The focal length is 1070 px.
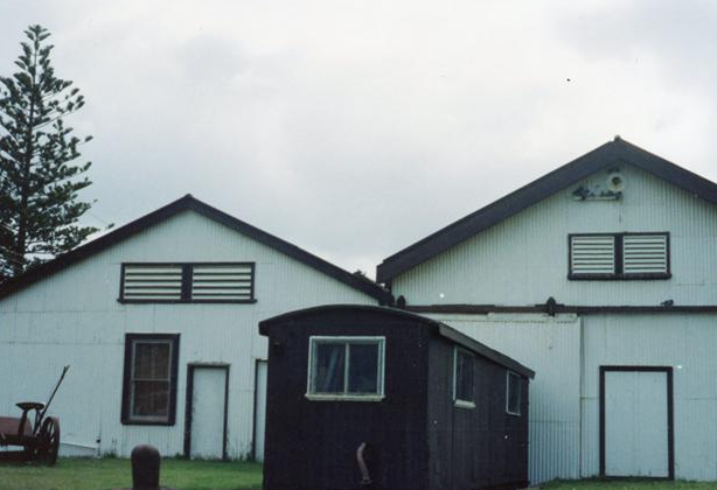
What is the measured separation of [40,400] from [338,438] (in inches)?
450

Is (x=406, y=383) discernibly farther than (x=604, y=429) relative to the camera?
No

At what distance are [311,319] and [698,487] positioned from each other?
739 centimetres

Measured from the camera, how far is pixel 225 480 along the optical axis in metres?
15.7

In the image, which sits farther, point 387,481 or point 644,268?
point 644,268

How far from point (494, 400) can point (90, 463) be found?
7.61 m

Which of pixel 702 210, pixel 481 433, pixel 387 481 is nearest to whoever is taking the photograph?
pixel 387 481

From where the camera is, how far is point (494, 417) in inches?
627

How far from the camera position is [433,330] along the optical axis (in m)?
12.3

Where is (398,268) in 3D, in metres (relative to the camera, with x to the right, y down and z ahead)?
(0.77, 0.46, 20.34)

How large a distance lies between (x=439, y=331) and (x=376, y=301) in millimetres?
8115

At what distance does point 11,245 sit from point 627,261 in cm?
2274

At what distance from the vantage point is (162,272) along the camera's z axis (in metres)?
21.8

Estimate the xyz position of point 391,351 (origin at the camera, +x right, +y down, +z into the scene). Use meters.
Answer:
(0.38, 1.23, 12.29)

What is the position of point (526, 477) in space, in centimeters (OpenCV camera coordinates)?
(301, 419, 1909)

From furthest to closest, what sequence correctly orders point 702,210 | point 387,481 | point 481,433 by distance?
1. point 702,210
2. point 481,433
3. point 387,481

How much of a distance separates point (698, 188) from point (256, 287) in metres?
8.59

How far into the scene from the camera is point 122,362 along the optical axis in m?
21.6

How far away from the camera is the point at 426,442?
12.1 meters

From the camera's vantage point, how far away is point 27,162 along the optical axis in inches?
1402

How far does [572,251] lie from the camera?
19689 mm

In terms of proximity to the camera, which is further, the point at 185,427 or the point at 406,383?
the point at 185,427

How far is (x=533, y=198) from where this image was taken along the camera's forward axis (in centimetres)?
1975
